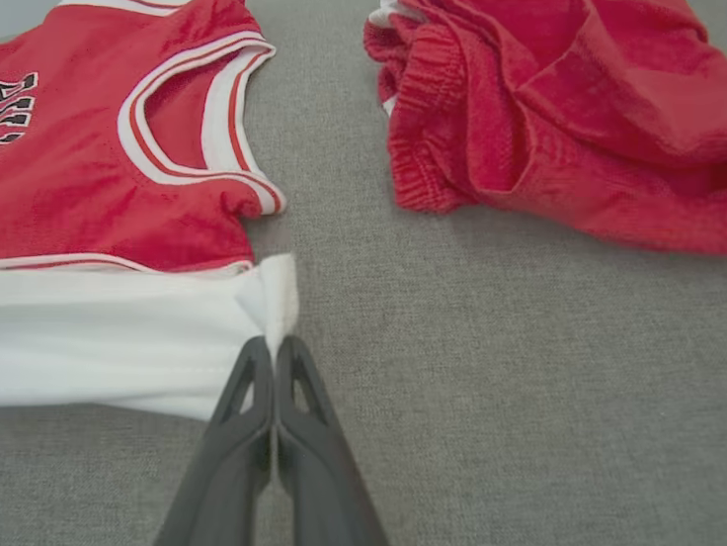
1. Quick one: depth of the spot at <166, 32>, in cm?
That's 27.7 centimeters.
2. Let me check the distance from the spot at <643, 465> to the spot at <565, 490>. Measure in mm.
Looks like 25 millimeters.
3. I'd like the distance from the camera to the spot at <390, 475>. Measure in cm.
Estimated at 14.7 centimeters.
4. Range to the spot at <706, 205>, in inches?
It's roughly 7.0 inches from the lens.
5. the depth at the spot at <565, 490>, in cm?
That's 14.6 centimeters.
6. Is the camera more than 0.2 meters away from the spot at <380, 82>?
Yes.
